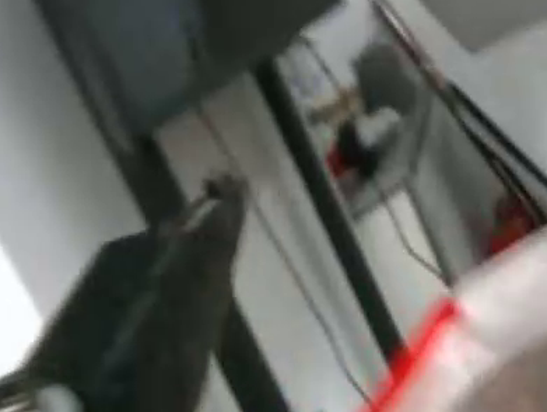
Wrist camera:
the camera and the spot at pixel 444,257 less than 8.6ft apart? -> Yes.
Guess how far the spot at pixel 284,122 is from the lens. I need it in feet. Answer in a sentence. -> The z-distance from the camera to the spot at pixel 284,122 is 4.2ft.
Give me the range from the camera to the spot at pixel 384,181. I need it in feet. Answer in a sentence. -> The depth of the spot at pixel 384,181 is 6.2ft.
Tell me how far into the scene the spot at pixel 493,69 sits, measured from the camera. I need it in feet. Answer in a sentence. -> The estimated depth of the spot at pixel 493,69 from the camera is 8.9ft.
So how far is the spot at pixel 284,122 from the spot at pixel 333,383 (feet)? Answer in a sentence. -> Going straight from the spot at pixel 284,122 to the spot at pixel 333,383 covers 1.2ft.
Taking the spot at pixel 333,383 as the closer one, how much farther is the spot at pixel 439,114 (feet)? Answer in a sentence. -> From the viewpoint, the spot at pixel 439,114 is farther than the spot at pixel 333,383 by approximately 4.6ft.
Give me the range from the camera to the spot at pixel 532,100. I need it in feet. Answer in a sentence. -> From the lens, the spot at pixel 532,100 is about 8.9ft away.
